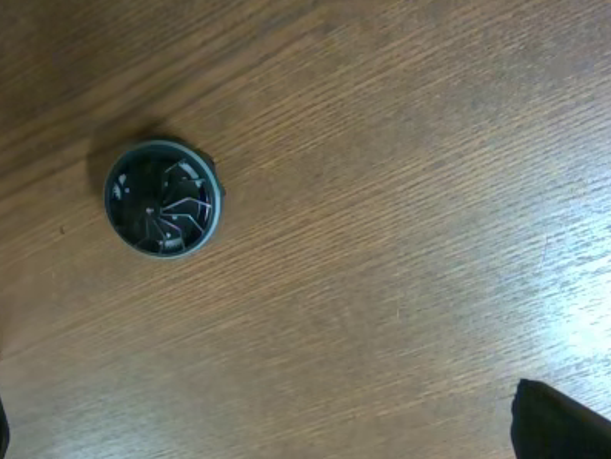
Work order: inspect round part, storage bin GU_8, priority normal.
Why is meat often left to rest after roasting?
Resting lets the juices settle back through the meat so it stays moist when cut.
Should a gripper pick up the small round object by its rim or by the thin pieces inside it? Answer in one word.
Rim
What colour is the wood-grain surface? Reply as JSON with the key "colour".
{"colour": "brown"}
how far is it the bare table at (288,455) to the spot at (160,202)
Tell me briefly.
Estimated: 157 mm.
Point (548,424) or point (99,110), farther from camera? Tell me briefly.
Looks like point (99,110).
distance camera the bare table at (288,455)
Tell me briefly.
About 272 mm.
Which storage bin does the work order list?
Storage bin GU_8
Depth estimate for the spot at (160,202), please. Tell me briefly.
Estimated at 211 mm.
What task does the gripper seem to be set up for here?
Picking up a small round object
